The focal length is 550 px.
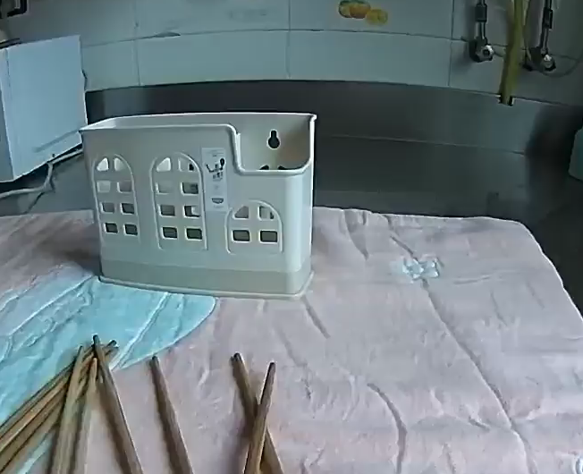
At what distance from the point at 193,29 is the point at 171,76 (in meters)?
0.118

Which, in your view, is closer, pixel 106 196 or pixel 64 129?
pixel 106 196

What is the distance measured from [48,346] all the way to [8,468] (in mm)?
135

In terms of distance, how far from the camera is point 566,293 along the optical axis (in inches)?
18.81

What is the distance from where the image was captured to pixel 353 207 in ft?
2.386

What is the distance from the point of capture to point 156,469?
275 mm

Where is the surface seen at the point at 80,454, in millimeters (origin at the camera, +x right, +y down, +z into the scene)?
(-122, 118, 277)

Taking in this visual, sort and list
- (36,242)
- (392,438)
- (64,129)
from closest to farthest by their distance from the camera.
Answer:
(392,438) → (36,242) → (64,129)

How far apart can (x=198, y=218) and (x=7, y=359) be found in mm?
188

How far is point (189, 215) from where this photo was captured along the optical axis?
444 millimetres

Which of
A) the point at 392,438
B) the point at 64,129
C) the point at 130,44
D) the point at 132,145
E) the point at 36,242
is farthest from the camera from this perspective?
the point at 130,44

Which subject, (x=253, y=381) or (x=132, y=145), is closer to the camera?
(x=253, y=381)

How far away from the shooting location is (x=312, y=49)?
44.22 inches

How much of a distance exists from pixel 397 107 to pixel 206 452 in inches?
38.11

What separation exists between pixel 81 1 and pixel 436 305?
108.3 cm

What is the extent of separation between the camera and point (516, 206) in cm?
76.4

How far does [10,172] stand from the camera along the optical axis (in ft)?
2.897

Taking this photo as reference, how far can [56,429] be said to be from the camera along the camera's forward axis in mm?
307

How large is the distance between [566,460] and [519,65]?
38.94 inches

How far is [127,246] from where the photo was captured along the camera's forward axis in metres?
0.473

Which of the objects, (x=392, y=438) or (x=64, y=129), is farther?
(x=64, y=129)

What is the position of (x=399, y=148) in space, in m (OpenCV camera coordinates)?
(0.210, -0.180, 1.075)

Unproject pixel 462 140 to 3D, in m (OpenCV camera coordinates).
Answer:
(0.359, -0.217, 1.134)
